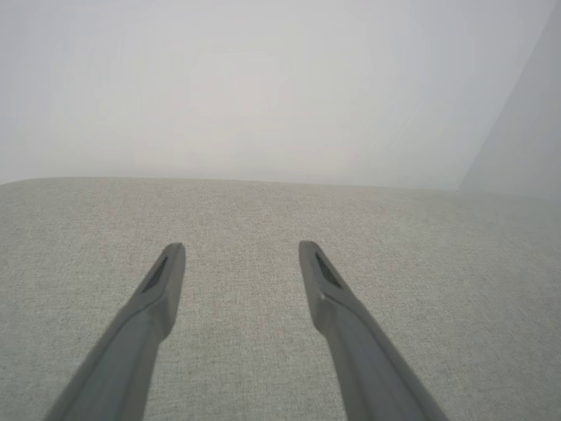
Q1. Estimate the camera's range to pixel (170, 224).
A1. 30.1 centimetres

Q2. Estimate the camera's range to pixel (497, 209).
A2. 39.8 centimetres

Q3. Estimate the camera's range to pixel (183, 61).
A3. 45.3 centimetres

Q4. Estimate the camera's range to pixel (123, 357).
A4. 5.8 centimetres

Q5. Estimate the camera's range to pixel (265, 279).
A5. 25.4 centimetres

